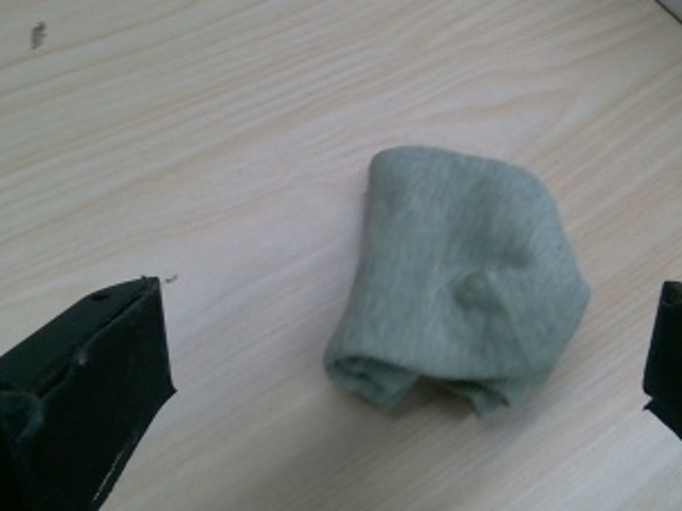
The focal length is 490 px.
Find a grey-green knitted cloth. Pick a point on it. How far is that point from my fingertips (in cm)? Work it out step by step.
Where the fingertips would meet: at (404, 302), depth ~ 11.4 cm
Grey-green knitted cloth: at (467, 307), depth ~ 14.5 cm
Forward = object depth - fingertip depth = 14.5 - 11.4 = 3.1 cm
Right of the fingertips ~ 2.1 cm
Down from the fingertips ~ 0.3 cm
Distance = sqrt(forward**2 + right**2 + down**2) = sqrt(3.1**2 + 2.1**2 + 0.3**2) = 3.8 cm
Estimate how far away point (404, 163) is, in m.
0.174
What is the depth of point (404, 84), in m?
0.212
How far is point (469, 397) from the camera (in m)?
0.156
